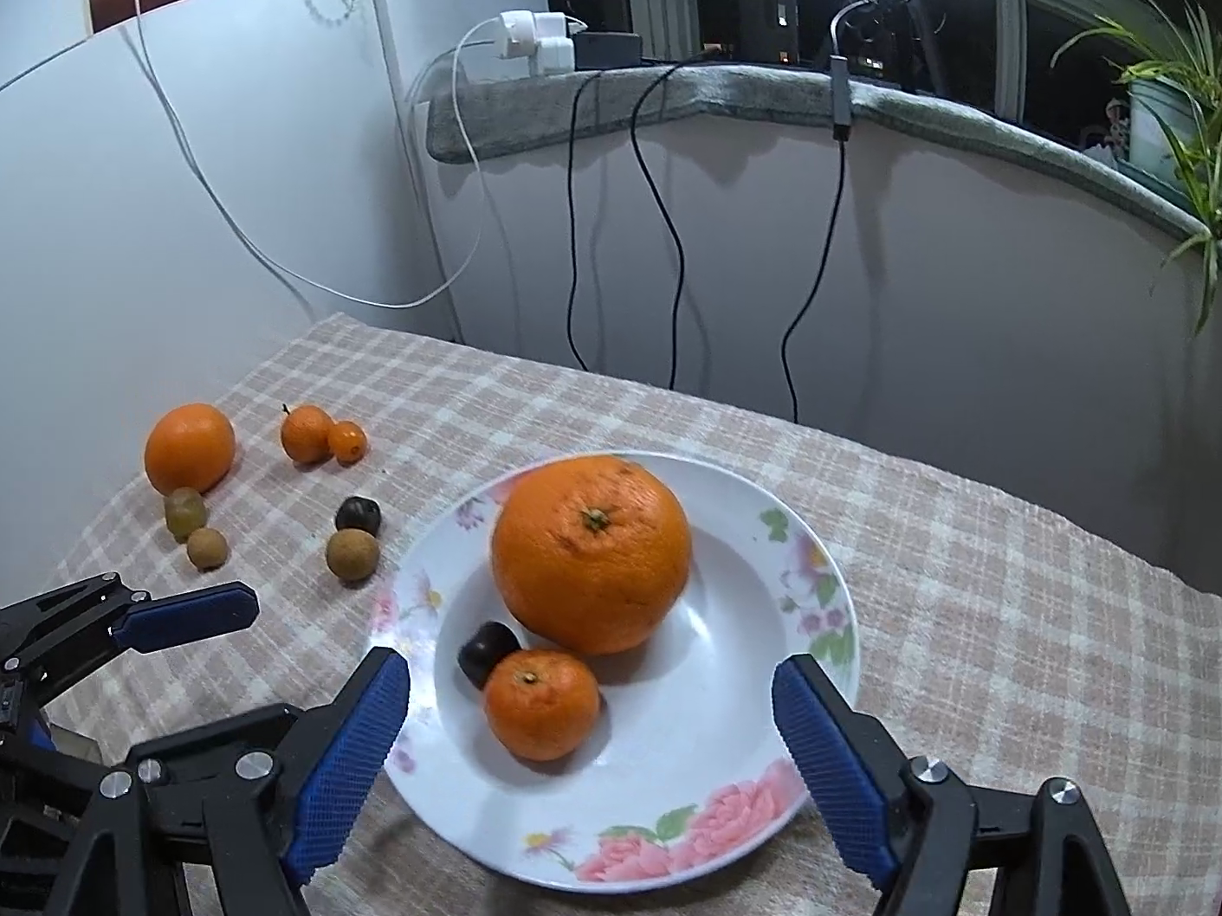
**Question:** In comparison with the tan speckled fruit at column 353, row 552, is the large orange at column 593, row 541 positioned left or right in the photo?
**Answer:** Right

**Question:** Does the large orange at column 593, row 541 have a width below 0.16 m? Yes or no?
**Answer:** Yes

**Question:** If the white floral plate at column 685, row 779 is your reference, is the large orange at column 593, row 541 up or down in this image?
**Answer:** Up

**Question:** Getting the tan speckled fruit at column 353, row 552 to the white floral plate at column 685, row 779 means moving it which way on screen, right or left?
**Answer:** Right

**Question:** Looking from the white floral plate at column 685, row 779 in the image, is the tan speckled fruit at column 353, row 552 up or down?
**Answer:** Up

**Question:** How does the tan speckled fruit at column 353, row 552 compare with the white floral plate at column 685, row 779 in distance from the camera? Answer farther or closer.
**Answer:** Farther

